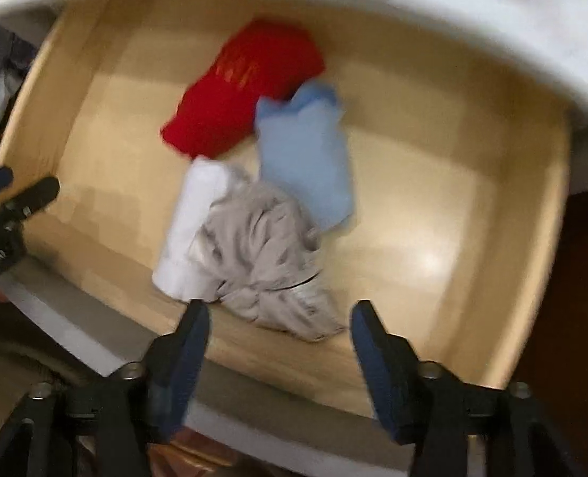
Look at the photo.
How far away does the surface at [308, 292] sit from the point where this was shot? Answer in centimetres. around 18.3 centimeters
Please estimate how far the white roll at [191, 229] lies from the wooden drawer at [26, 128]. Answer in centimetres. around 20.5 centimeters
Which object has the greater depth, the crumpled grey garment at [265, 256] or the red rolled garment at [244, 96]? the red rolled garment
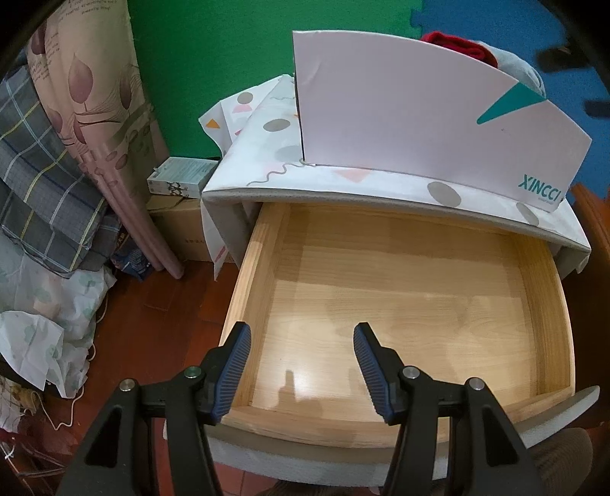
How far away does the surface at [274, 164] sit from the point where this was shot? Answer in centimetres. around 19.3 centimeters
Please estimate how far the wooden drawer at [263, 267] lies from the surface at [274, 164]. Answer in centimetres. around 10.4 centimeters
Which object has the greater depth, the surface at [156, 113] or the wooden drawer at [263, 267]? the surface at [156, 113]
